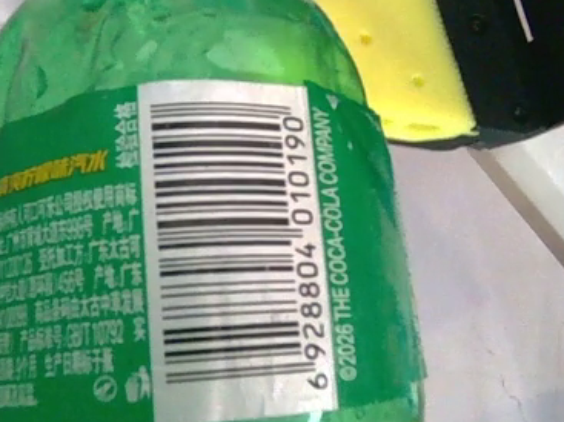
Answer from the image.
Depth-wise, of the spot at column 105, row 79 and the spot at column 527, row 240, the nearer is the spot at column 105, row 79.
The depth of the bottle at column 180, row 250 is 5.5 cm.
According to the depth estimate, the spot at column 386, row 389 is 6.4 cm from the camera.
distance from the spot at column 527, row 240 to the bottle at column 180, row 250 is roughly 58.0 cm
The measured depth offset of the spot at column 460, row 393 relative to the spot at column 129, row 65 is 35.8 cm.
